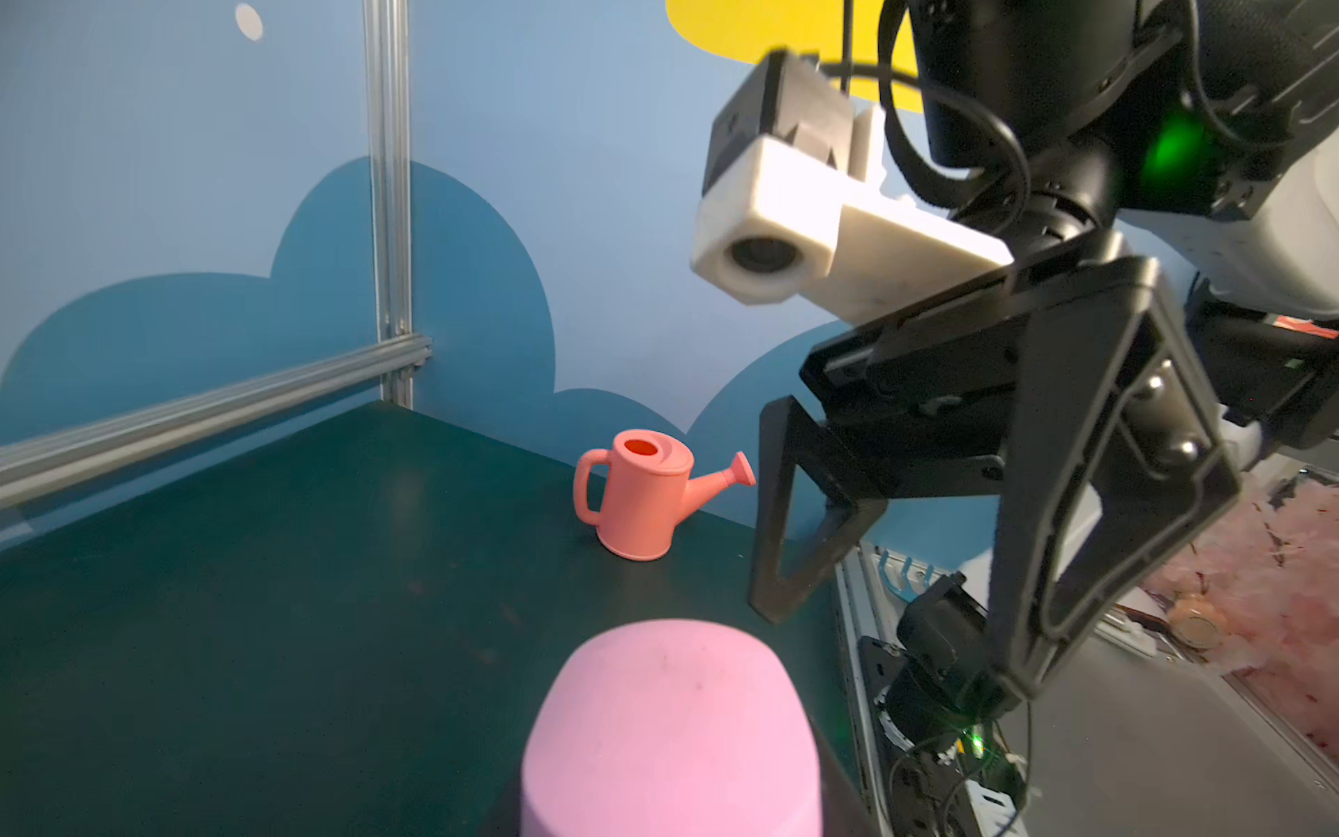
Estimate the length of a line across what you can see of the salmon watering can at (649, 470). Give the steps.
True size ≈ 11.0 cm
Edges: (620, 433), (685, 517)
Apparent size = sqrt((685 - 620)^2 + (517 - 433)^2) = 106 px
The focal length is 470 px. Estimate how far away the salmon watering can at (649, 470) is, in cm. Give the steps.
Distance from the camera = focal length * true size / apparent size = 470 * 11.0 / 106 = 48.8 cm
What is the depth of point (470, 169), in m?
0.582
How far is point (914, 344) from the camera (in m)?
0.141
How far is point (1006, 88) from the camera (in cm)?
14.8
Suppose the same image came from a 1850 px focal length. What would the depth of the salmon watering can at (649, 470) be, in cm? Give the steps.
Distance from the camera = focal length * true size / apparent size = 1850 * 11.0 / 106 = 192.0 cm
